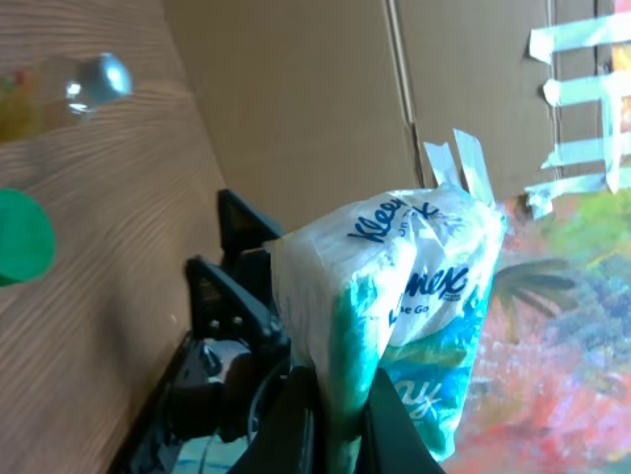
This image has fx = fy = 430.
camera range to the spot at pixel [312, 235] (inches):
3.4
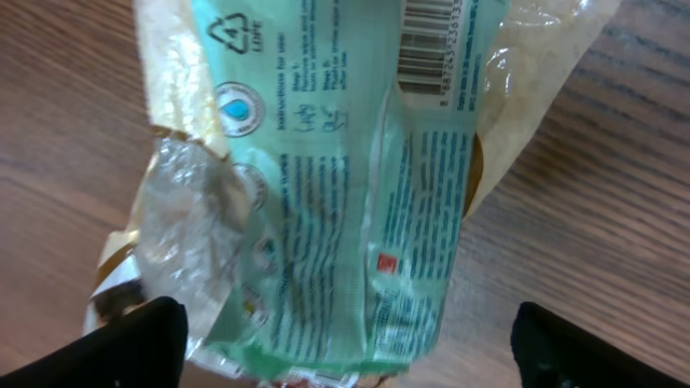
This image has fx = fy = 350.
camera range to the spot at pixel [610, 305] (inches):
5.0
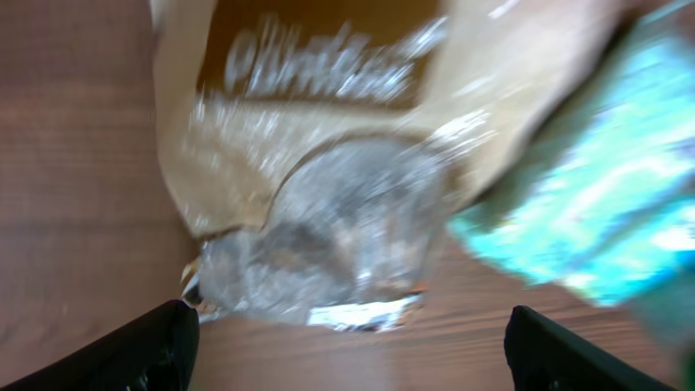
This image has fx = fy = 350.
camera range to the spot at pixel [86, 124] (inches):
6.5
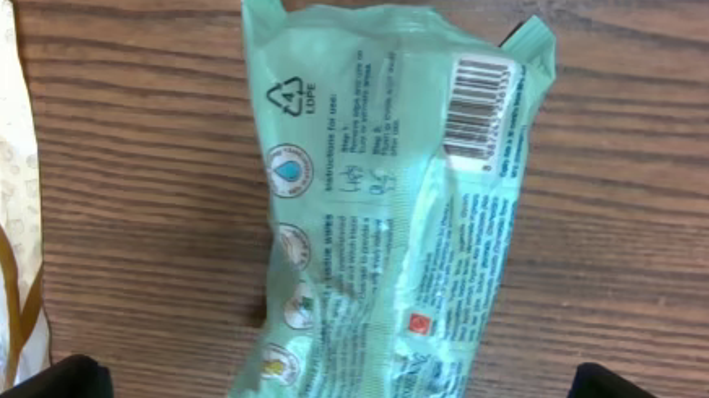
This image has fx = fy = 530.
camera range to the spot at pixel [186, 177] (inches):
6.5
